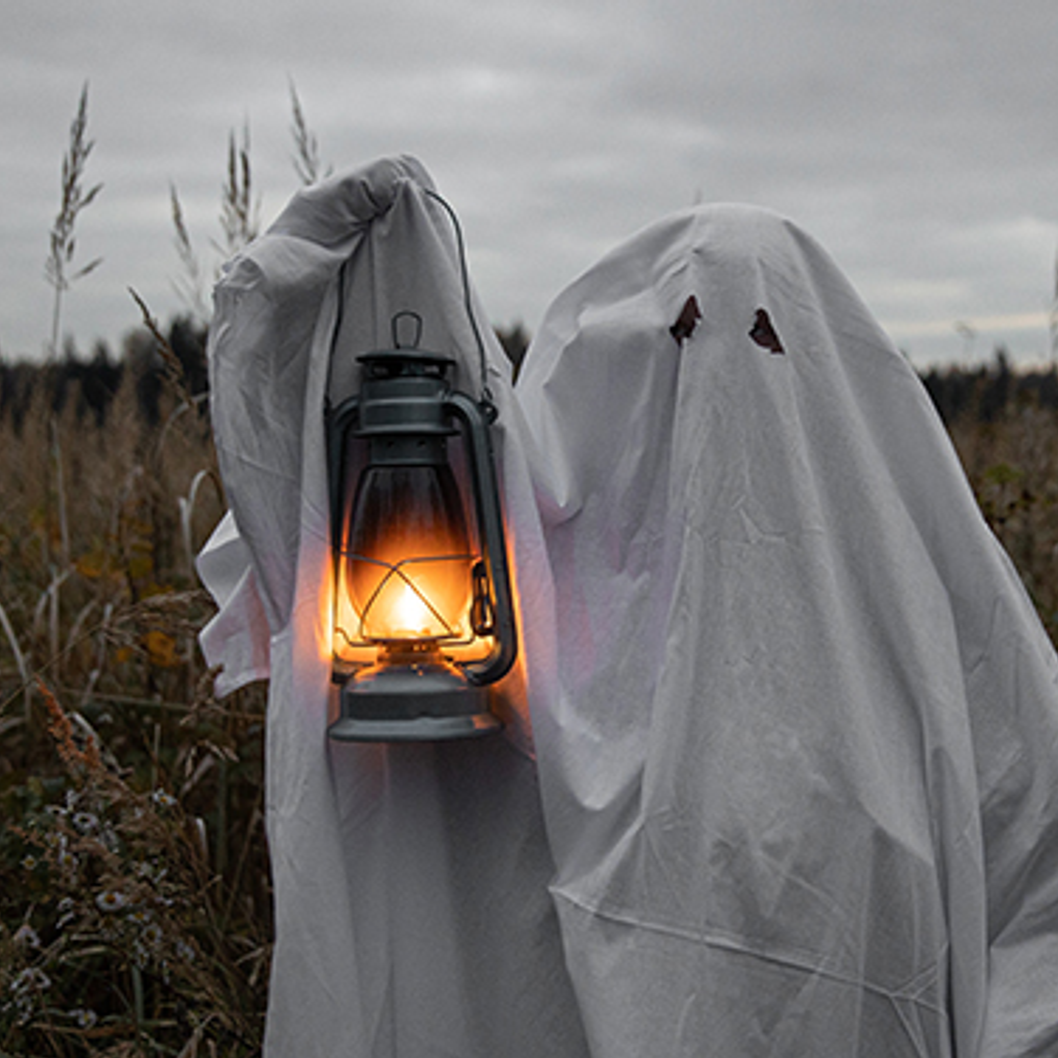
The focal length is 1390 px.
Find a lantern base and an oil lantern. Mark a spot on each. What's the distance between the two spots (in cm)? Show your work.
Lantern base: at (412, 704), depth: about 87.5 cm
Oil lantern: at (417, 550), depth: about 91.5 cm
Gap in the image plane: about 9.9 cm
Depth gap = 91.5 - 87.5 = 4.0 cm
Distance = sqrt(gap in the image plane^2 + depth gap^2) = sqrt(9.9^2 + 4.0^2) = 10.7 cm
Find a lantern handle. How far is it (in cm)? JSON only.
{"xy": [468, 296], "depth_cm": 97.7}
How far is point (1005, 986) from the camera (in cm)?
97.2
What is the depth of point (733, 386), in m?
0.964
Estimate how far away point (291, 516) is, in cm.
96.2
